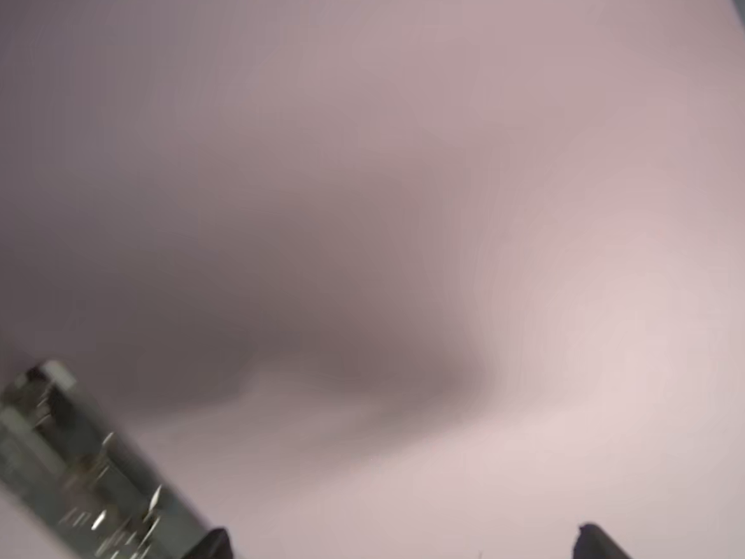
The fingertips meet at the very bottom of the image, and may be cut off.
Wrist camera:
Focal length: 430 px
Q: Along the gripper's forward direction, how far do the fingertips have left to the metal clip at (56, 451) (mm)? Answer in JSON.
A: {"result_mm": 45}
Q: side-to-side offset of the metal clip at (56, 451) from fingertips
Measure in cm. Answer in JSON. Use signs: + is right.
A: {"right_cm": -11.2}
